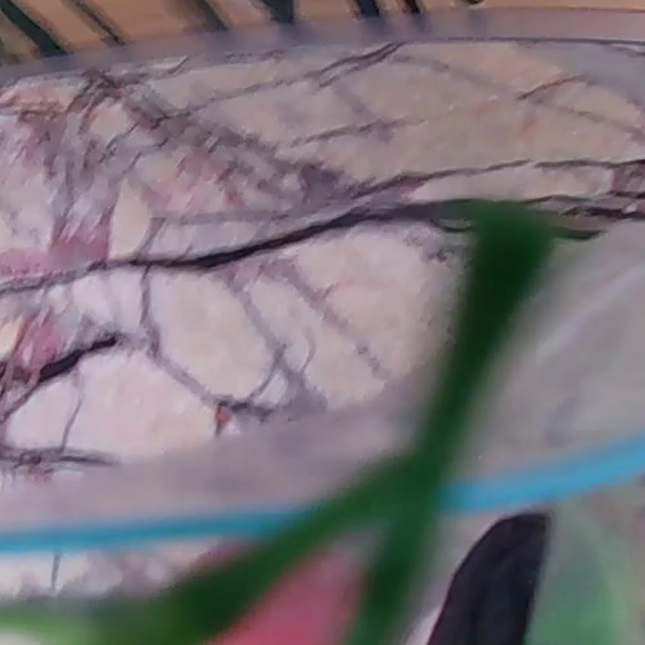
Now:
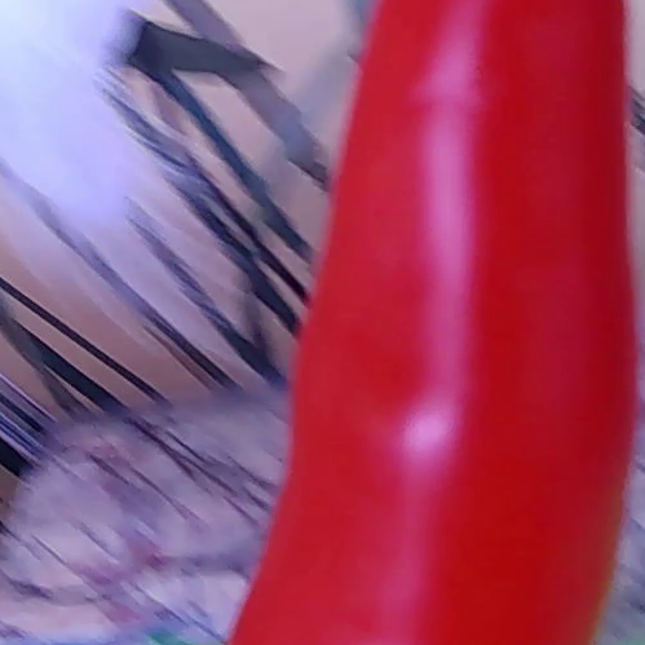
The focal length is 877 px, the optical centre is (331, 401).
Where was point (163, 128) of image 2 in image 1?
out of view
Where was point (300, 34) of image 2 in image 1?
out of view
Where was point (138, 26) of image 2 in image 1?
out of view
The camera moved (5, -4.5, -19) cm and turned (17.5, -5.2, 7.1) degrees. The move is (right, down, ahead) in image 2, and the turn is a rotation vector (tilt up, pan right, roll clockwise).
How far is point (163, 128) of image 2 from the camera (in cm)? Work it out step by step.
In image 1: out of view, so can't triangulate
Depth ≈ 50.0 cm
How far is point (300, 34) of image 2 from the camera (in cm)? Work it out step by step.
In image 1: out of view, so can't triangulate
Depth ≈ 42.6 cm
